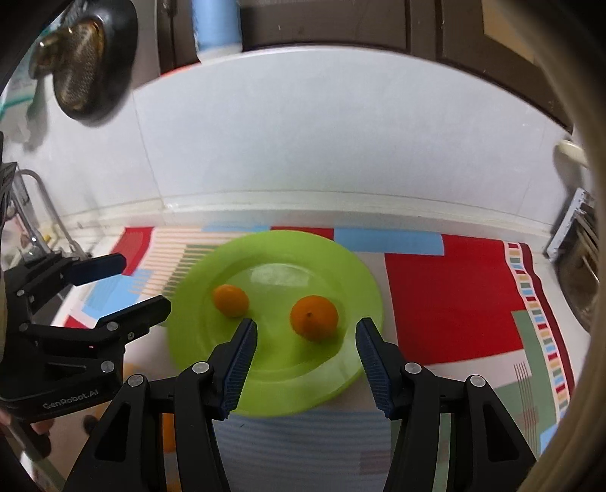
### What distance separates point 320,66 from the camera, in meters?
about 0.181 meters

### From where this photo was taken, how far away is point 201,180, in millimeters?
about 293 millimeters

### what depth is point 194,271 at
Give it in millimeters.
about 253 millimeters

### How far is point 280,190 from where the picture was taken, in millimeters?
about 299 millimeters

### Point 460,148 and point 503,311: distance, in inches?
about 8.4 inches

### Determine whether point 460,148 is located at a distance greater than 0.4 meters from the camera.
no

